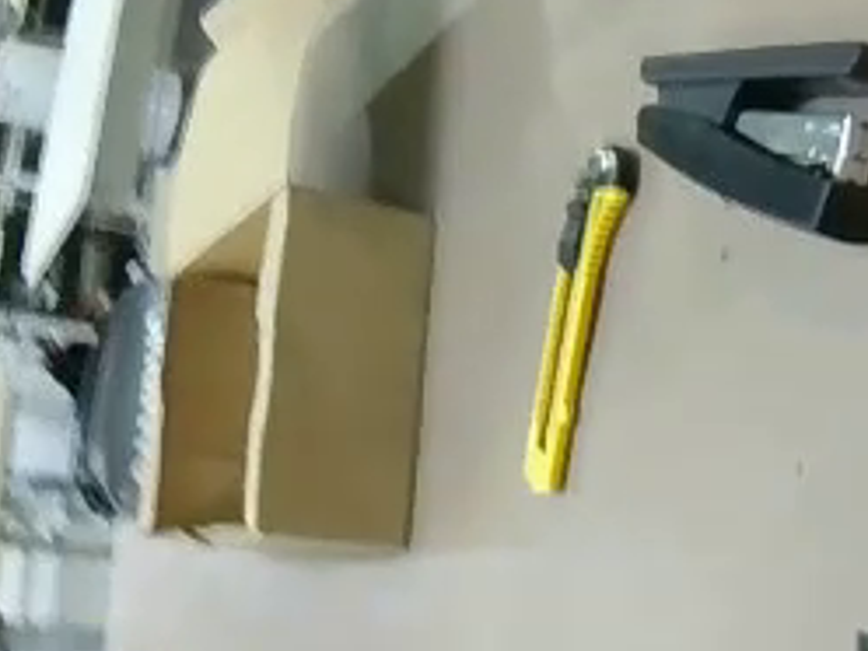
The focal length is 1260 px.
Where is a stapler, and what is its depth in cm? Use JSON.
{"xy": [750, 120], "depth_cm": 41.3}
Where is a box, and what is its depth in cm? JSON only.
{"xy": [285, 442], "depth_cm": 61.9}
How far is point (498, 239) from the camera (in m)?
0.610
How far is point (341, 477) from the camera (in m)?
0.629
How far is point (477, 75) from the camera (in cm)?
66.5
